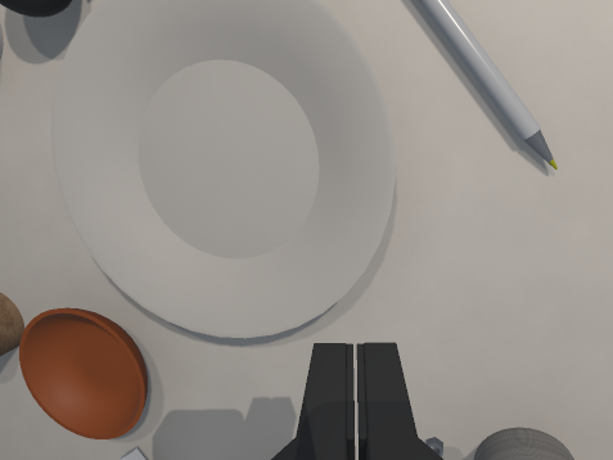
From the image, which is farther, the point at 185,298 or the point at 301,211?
the point at 185,298

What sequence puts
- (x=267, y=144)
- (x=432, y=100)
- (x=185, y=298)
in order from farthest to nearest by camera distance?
(x=185, y=298) > (x=267, y=144) > (x=432, y=100)

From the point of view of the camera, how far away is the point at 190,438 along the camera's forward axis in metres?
0.291

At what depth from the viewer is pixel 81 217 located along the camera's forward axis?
24.7cm

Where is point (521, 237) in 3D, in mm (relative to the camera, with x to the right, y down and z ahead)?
(105, 3, 197)

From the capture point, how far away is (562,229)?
0.191 m

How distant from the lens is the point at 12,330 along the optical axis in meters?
0.301

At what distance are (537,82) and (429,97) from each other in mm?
47

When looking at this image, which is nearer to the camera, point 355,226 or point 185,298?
point 355,226

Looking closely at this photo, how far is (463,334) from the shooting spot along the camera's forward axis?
0.714 ft

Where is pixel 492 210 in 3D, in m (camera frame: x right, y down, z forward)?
(0.091, -0.010, 0.198)

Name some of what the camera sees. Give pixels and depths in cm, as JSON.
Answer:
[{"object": "nut", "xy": [436, 443], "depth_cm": 23.2}, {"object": "bowl", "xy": [84, 371], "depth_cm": 29.9}]

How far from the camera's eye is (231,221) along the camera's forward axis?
0.237 m

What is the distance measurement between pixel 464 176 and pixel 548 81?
5.4 centimetres

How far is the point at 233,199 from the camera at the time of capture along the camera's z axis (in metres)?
0.234

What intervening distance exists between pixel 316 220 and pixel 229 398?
137mm

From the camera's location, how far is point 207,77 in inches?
8.70

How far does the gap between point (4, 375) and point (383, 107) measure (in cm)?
33.8
